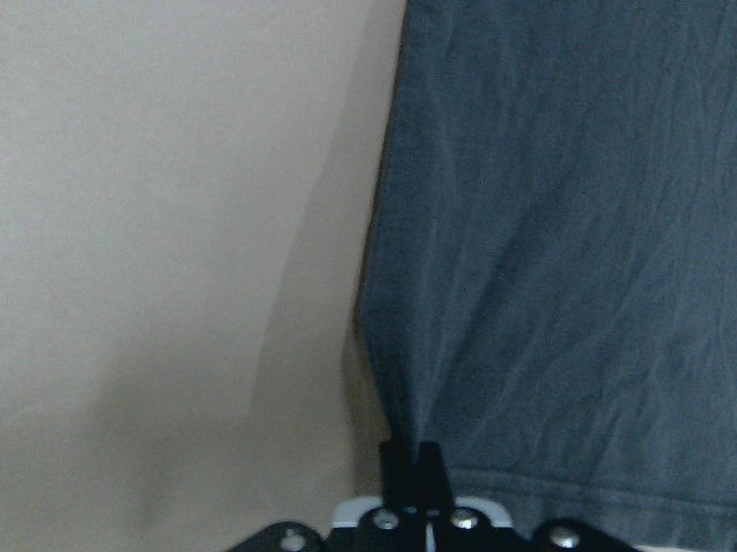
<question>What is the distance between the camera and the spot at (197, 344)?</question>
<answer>0.146 meters</answer>
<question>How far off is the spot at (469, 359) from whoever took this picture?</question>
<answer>0.174 meters</answer>
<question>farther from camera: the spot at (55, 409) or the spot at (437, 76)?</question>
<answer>the spot at (437, 76)</answer>
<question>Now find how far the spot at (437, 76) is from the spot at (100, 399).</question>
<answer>0.140 meters</answer>
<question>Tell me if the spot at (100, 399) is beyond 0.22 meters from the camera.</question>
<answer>no</answer>
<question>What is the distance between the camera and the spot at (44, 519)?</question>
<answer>0.129 meters</answer>
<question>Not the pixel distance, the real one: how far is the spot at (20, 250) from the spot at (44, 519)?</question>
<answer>0.066 meters</answer>
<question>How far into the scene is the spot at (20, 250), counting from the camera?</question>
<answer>0.130 meters</answer>
